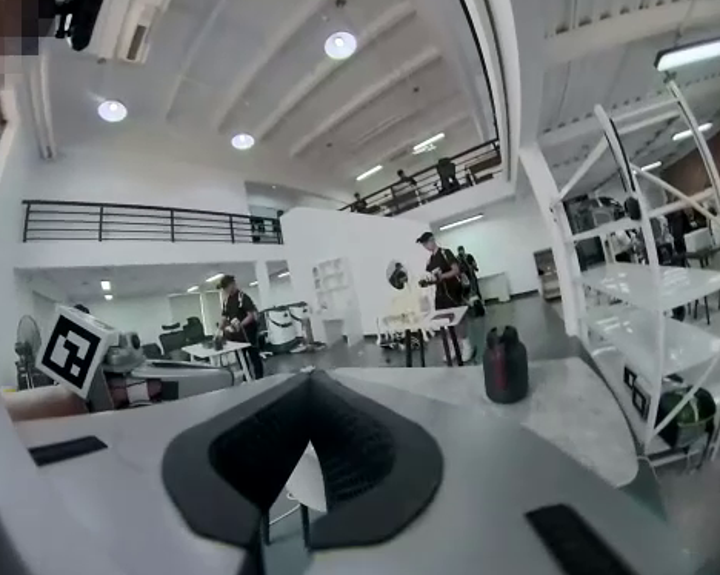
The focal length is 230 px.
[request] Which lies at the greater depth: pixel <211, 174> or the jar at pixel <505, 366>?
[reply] pixel <211, 174>
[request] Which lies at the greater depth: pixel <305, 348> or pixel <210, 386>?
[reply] pixel <305, 348>
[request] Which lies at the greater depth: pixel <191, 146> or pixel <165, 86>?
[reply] pixel <191, 146>
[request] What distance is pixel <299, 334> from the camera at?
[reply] 536cm
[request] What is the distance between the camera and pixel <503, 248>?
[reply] 538cm
